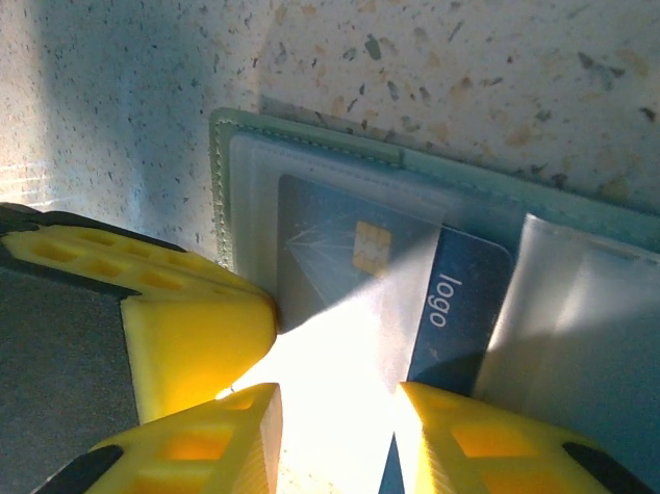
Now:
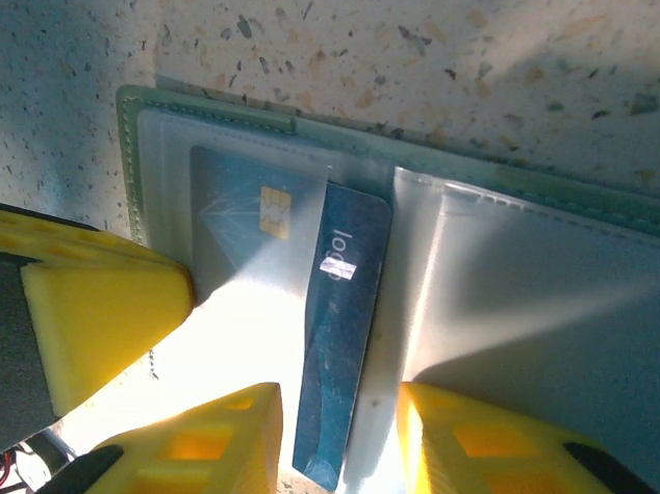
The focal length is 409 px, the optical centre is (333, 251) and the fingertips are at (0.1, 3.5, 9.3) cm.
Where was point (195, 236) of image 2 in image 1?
[280, 264]
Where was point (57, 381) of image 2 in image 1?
[148, 412]
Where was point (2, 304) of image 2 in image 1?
[102, 336]
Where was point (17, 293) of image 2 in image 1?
[116, 326]
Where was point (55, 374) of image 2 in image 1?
[146, 406]
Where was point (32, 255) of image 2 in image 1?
[131, 285]
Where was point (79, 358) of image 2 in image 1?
[169, 390]
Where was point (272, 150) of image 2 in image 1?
[377, 186]
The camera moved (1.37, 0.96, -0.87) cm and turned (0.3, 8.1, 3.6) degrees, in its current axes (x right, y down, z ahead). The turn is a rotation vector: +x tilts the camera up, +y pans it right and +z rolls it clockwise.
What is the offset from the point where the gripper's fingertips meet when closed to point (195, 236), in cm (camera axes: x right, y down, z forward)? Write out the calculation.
Same point in image 1: (280, 264)
Lens distortion: small
Without the rotation = (280, 264) rotated by (-0.3, -8.1, -3.6) degrees = (221, 272)
Shift in y = 272 − 236 = 36 px
Pixels from centre = 272 − 251 = 21 px
Depth = (focal length × move down − pixels from centre × move ahead) / shift = (409 × 0.96 − 21 × (-0.87)) / 36 = (392.64 − (-18.27)) / 36 = 410.91 / 36 = 11.4 cm
Right of the camera = (x − centre x) × depth / focal length = (195 − 333) × 11.4 / 409 = -3.8 cm
Down from the camera = (y − centre y) × depth / focal length = (236 − 251) × 11.4 / 409 = -0.4 cm
Offset = (right, down, depth) − fingertips = (-3.8, -0.4, 11.4) − (0.1, 3.5, 9.3) = (-3.9, -3.9, 2.1) cm
Would the fingertips close on that exact spot? no
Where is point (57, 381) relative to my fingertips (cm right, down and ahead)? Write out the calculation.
Same point in image 1: (148, 412)
Lens distortion: small
Without the rotation = (148, 412) rotated by (-0.3, -8.1, -3.6) degrees = (84, 441)
Shift in y = 441 − 381 = 60 px
Pixels from centre = 441 − 251 = 190 px
Depth = (focal length × move down − pixels from centre × move ahead) / shift = (409 × 0.96 − 190 × (-0.87)) / 60 = (392.64 − (-165.3)) / 60 = 557.94 / 60 = 9.3 cm
Right of the camera = (x − centre x) × depth / focal length = (57 − 333) × 9.3 / 409 = -6.3 cm
Down from the camera = (y − centre y) × depth / focal length = (381 − 251) × 9.3 / 409 = 3.0 cm
Offset = (right, down, depth) − fingertips = (-6.3, 3.0, 9.3) − (0.1, 3.5, 9.3) = (-6.4, -0.5, 0.0) cm
Would the fingertips close on that exact spot? no
